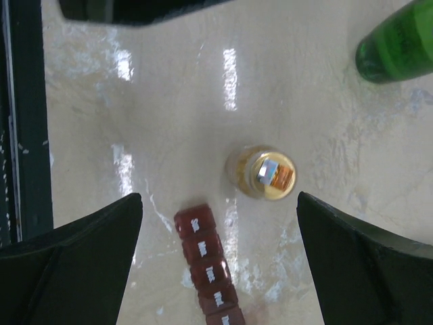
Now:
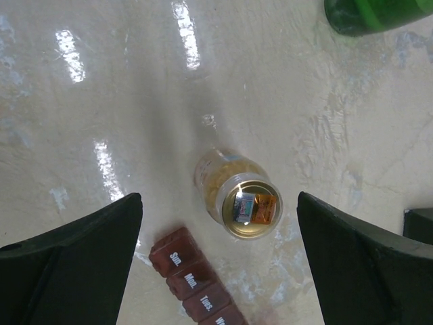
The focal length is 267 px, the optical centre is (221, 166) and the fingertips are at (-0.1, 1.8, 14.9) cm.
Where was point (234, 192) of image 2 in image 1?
[262, 159]
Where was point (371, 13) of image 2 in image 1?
[390, 63]
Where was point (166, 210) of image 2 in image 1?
[195, 185]
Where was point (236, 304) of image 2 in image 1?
[235, 288]
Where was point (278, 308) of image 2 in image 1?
[270, 306]
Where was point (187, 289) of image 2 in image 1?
[197, 256]
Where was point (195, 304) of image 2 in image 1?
[200, 272]
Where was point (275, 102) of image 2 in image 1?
[303, 120]
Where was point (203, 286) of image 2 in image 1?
[211, 257]
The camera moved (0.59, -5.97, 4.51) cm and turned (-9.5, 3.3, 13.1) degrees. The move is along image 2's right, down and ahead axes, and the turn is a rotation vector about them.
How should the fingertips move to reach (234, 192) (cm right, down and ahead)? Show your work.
Match in image 1: (262, 159)
Lens distortion: small
With the camera's turn undone = (262, 159) rotated by (9.5, -3.3, -13.1) degrees = (239, 107)
Parallax in y = 107 - 192 = -85 px
Pixels from centre = 107 - 166 = -59 px
Depth = (focal length * move down - pixels from centre * move ahead) / parallax = (267 * (-5.97) - (-59) * 4.51) / (-85) = (-1593.99 - (-266.09)) / (-85) = -1327.9 / (-85) = 15.6 cm
Right of the camera = (x - centre x) * depth / focal length = (234 - 221) * 15.6 / 267 = 0.8 cm
Down from the camera = (y - centre y) * depth / focal length = (192 - 166) * 15.6 / 267 = 1.5 cm
From the fingertips = (right, down, depth) - fingertips = (0.8, 1.5, 15.6) - (-0.1, 1.8, 14.9) = (0.9, -0.3, 0.7) cm
Would closing now pinch that exact spot? maybe
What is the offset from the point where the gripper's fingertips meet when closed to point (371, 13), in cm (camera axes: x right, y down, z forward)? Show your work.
Match in image 1: (390, 63)
Lens distortion: small
With the camera's turn undone = (390, 63) rotated by (9.5, -3.3, -13.1) degrees = (350, -25)
Parallax in y = -25 - 13 = -38 px
Pixels from centre = -25 - 166 = -191 px
Depth = (focal length * move down - pixels from centre * move ahead) / parallax = (267 * (-5.97) - (-191) * 4.51) / (-38) = (-1593.99 - (-861.41)) / (-38) = -732.58 / (-38) = 19.3 cm
Right of the camera: about 11.0 cm
Down from the camera: about -11.2 cm
From the fingertips = (right, down, depth) - fingertips = (11.0, -11.2, 19.3) - (-0.1, 1.8, 14.9) = (11.1, -13.0, 4.4) cm
Would closing now pinch that exact spot? no
